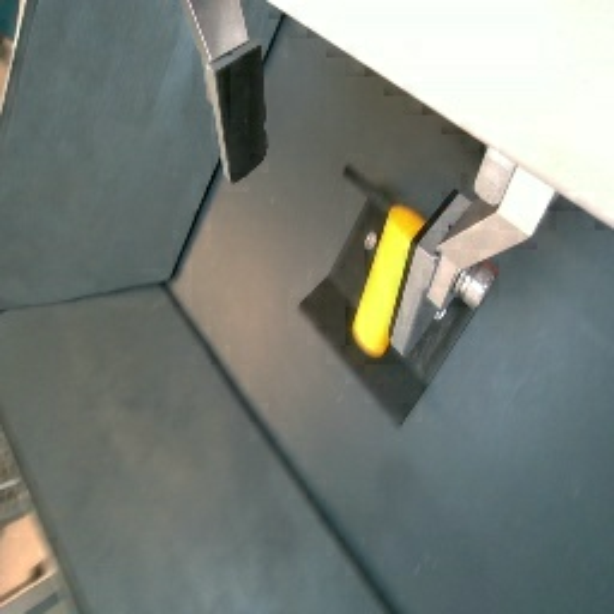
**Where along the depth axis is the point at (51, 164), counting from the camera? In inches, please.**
Roughly 16.0 inches from the viewpoint.

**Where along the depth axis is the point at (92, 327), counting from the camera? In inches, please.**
Roughly 17.8 inches from the viewpoint.

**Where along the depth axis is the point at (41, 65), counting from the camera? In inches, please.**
Roughly 14.6 inches from the viewpoint.

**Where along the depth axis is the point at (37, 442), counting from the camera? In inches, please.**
Roughly 15.5 inches from the viewpoint.

